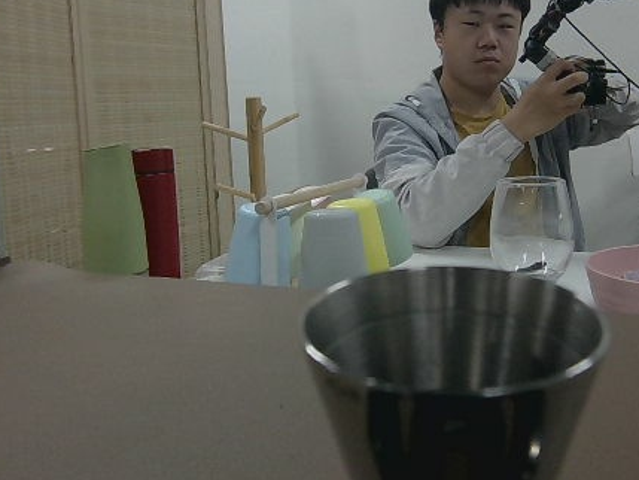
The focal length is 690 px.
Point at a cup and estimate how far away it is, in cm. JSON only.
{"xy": [411, 415], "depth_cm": 17.6}
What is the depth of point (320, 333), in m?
0.228
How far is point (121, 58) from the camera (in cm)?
167.8
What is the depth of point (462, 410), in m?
0.172
